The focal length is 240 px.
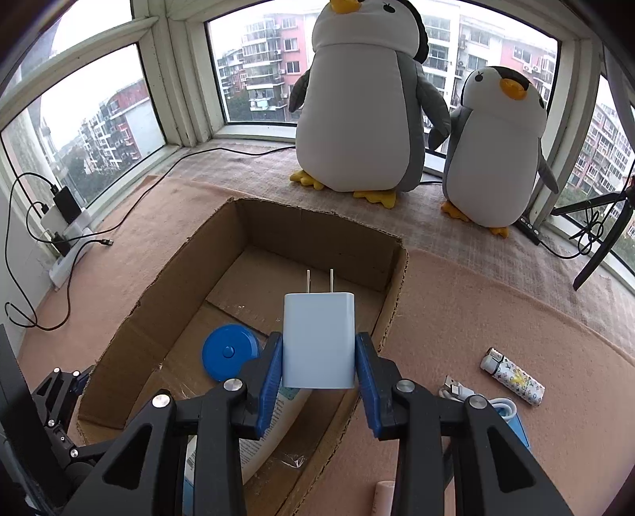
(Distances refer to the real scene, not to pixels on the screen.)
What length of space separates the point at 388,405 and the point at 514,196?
0.29m

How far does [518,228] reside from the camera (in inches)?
10.61

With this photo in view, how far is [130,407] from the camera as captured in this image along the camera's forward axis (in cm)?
14.7

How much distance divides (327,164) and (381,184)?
7.2cm

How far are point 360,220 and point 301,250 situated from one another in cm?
9.6

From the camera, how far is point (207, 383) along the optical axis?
17.1cm

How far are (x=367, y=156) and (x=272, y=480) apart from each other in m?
0.32

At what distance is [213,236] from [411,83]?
263 millimetres

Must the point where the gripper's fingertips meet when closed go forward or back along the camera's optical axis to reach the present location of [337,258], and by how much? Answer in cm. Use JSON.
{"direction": "forward", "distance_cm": 8.3}

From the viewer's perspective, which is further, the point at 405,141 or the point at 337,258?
the point at 405,141

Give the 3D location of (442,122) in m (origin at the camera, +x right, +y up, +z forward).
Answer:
(0.139, 0.174, 0.211)

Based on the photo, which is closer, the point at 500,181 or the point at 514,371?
the point at 514,371

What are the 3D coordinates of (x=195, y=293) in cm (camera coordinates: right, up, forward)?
(-11.4, -1.6, 20.5)

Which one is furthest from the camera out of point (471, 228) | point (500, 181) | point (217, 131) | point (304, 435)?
point (217, 131)

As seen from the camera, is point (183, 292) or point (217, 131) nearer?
point (183, 292)

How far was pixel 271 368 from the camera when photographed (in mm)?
85

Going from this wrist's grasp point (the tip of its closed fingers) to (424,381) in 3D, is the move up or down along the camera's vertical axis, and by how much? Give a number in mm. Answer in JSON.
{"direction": "down", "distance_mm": 47}

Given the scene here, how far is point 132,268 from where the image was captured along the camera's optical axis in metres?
0.26

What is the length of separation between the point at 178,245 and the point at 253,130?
0.33 meters

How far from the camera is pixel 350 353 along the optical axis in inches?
4.05

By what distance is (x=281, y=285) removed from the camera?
0.731 feet

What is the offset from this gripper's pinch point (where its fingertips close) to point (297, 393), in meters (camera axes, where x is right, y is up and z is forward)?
(-0.015, -0.039, 0.015)

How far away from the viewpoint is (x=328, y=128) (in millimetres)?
251

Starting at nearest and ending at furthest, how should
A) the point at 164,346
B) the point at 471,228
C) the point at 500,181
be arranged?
the point at 164,346
the point at 500,181
the point at 471,228

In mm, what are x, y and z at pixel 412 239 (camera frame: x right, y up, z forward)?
(104, 40, 259)

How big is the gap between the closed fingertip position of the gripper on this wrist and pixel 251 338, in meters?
0.08

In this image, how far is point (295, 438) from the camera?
0.479 ft
